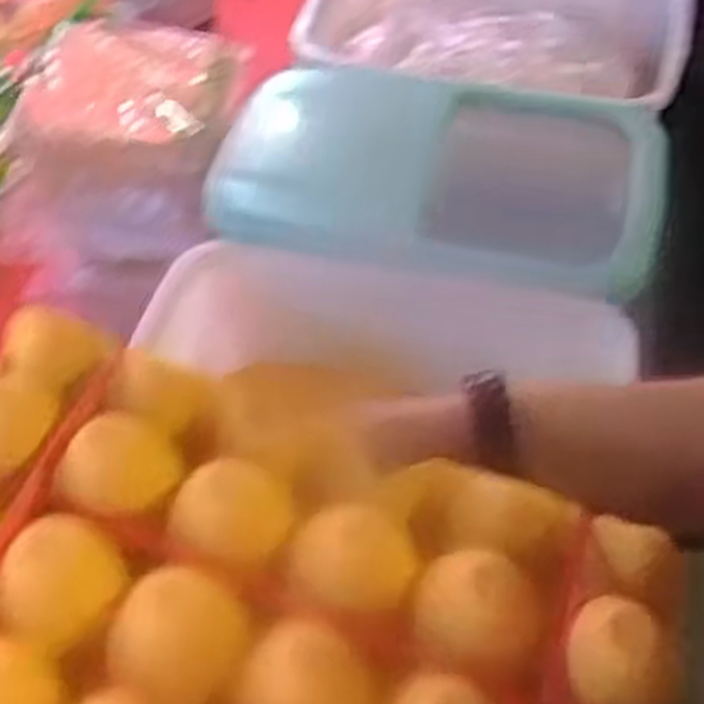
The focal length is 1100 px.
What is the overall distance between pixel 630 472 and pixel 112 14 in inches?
43.84

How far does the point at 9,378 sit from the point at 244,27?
1.112 metres

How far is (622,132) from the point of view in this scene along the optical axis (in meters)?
0.925

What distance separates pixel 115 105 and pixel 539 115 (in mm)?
370

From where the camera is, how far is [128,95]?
97.0 centimetres

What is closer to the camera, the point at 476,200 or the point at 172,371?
the point at 172,371

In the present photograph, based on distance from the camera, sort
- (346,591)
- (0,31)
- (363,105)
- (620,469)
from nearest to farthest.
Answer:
(346,591), (620,469), (363,105), (0,31)

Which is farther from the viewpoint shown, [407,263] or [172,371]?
[407,263]

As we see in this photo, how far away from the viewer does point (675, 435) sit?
18.74 inches

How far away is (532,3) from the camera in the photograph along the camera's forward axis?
107.4 centimetres

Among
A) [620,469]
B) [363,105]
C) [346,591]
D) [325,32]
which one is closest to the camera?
[346,591]

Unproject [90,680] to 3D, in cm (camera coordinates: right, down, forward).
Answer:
(-9.6, 12.0, 40.6)

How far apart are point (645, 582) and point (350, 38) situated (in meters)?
0.761

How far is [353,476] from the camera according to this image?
0.442m

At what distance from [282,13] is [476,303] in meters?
0.765

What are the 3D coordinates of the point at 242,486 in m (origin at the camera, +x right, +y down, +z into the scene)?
(-0.042, 0.052, 0.427)

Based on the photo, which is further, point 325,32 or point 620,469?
point 325,32

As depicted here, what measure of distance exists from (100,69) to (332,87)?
22.1cm

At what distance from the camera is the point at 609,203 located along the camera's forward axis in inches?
34.05

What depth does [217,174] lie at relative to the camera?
840 mm

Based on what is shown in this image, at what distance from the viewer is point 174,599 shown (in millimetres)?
389

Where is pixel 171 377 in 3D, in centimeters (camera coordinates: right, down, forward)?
(-7.4, 1.0, 45.0)

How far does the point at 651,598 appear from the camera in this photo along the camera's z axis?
1.426 feet
